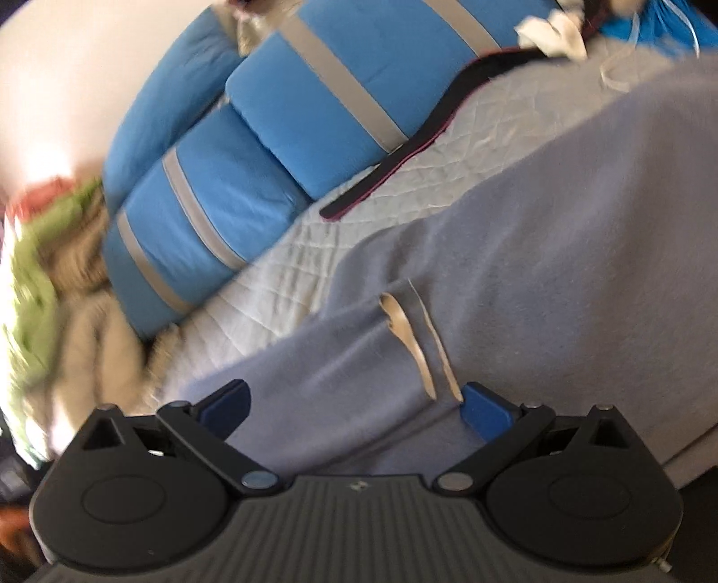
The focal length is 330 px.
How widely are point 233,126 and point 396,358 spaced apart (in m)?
0.603

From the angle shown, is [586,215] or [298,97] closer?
[586,215]

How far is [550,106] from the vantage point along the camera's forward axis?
10.18 inches

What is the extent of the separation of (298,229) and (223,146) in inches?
9.47

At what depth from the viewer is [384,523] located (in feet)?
0.155

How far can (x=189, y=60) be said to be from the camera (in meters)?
0.534

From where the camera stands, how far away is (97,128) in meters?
0.791

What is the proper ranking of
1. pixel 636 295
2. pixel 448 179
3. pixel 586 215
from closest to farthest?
1. pixel 636 295
2. pixel 586 215
3. pixel 448 179

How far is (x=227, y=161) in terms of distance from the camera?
1.860 feet

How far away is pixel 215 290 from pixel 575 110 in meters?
0.739

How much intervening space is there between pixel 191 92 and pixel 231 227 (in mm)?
343

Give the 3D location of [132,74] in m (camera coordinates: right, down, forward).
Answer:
(-0.709, -0.733, 0.680)

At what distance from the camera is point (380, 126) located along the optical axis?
0.475 m

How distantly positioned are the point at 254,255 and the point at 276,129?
0.255 m

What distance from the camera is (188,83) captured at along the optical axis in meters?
0.548

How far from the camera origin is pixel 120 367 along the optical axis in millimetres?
666

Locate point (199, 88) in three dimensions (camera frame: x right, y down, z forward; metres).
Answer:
(-0.341, -0.474, 0.557)

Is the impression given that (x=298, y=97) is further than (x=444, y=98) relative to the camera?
Yes

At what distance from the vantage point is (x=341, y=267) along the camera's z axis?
10.14 inches

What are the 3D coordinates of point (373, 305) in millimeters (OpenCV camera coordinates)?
(10, 0, 204)

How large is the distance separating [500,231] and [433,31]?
428 millimetres

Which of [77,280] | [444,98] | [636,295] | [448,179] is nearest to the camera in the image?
[636,295]

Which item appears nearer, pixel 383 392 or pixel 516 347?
pixel 516 347
